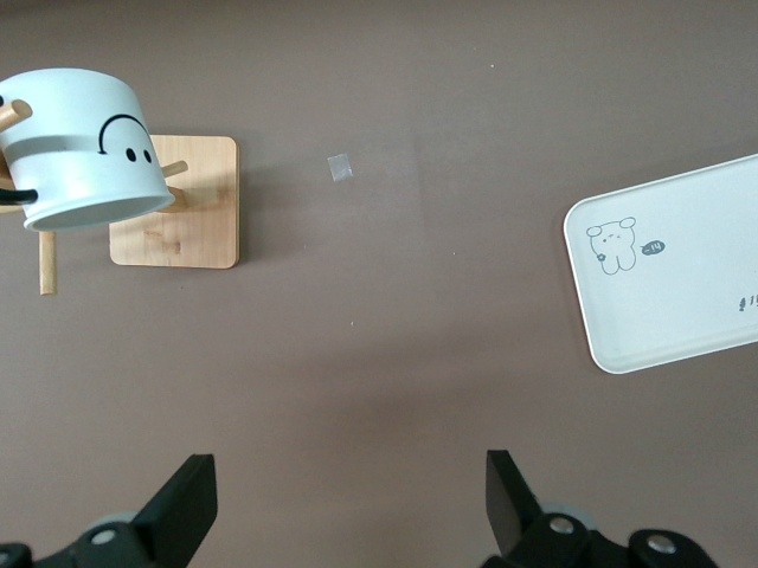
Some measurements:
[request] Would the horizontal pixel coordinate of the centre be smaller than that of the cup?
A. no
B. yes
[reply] A
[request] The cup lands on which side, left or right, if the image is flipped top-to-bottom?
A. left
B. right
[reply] A
